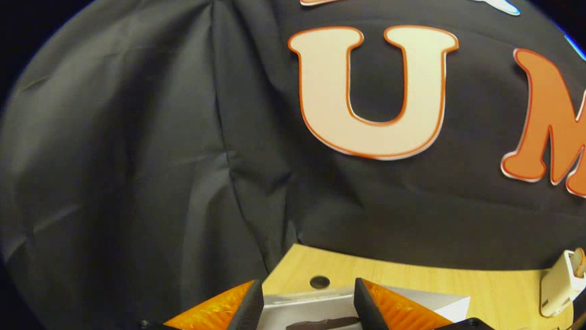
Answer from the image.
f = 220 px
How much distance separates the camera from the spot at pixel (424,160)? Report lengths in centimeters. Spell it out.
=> thirty-six centimetres
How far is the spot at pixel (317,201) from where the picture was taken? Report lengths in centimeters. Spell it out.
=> fifty-nine centimetres
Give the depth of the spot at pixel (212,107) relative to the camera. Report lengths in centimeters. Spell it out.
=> sixty-two centimetres
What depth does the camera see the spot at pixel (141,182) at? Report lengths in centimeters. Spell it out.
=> forty-seven centimetres
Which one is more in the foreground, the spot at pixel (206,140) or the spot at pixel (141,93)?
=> the spot at pixel (141,93)
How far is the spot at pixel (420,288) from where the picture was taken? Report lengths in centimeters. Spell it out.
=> forty-three centimetres
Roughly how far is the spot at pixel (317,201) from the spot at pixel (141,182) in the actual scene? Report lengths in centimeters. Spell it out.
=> forty-nine centimetres
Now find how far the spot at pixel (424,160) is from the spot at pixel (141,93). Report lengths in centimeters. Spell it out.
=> sixty-nine centimetres
